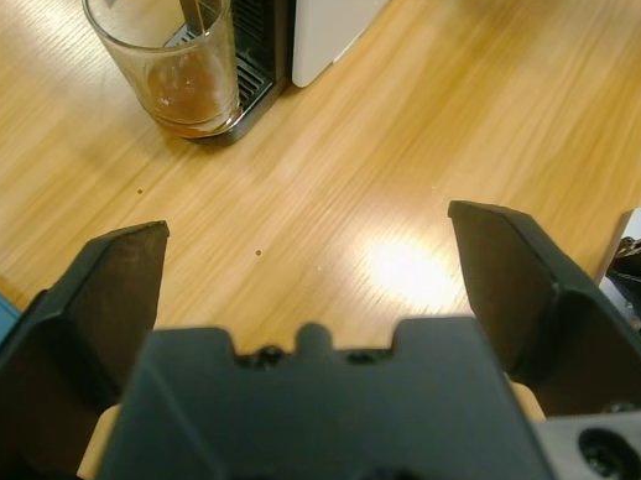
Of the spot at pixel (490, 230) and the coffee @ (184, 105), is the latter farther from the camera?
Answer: Yes
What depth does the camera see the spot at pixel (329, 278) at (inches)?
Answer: 10.4 inches
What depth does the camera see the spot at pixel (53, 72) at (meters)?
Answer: 0.278 meters
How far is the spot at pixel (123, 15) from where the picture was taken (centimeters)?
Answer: 20.8 centimeters
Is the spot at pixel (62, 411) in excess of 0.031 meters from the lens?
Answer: Yes
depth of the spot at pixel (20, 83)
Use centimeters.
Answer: 27.2 centimeters
